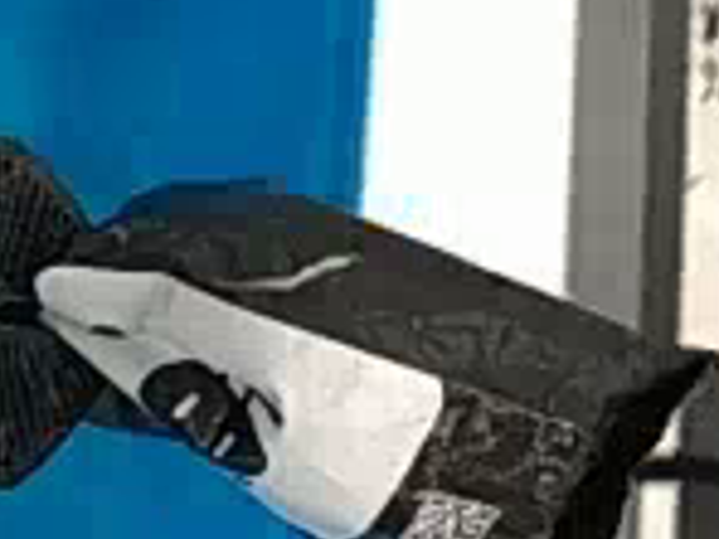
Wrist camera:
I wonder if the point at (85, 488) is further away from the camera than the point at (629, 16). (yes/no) no
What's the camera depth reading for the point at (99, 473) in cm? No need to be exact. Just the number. 31
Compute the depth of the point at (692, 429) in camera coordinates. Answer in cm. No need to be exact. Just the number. 183
